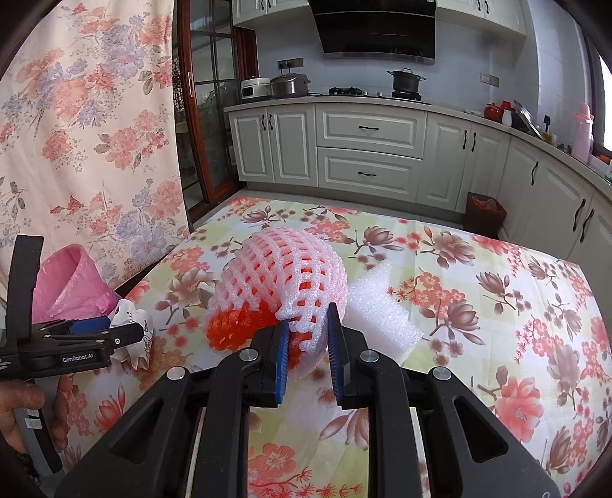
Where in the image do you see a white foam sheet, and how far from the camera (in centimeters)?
[379, 310], 18.5 centimeters

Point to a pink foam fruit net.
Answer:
(285,268)

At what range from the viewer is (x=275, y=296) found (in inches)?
4.23

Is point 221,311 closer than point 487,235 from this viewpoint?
Yes

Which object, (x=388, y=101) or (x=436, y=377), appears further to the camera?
(x=388, y=101)

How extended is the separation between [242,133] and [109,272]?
1.61 metres

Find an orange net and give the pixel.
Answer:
(233, 326)

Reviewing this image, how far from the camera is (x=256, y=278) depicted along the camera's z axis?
11.8 centimetres

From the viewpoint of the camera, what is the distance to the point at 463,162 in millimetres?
1189

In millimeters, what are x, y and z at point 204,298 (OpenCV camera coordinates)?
(-97, 43, 204)

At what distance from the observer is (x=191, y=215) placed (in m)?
1.76

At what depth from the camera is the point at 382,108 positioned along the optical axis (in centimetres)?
122.3

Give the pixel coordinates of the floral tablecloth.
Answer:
[497,291]

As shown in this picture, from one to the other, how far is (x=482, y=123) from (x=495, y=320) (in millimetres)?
1433

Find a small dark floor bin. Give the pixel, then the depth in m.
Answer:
[484, 215], 1.095 m

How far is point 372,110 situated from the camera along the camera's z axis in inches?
49.50

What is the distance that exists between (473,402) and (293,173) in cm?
185.6

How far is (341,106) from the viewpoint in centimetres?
131.7

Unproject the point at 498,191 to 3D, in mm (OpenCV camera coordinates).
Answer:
(1279, -412, 1150)

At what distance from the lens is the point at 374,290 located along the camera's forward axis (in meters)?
0.20

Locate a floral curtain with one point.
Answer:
(84, 126)

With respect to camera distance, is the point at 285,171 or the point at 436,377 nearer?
the point at 436,377

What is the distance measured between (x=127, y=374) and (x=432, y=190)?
1.71 meters
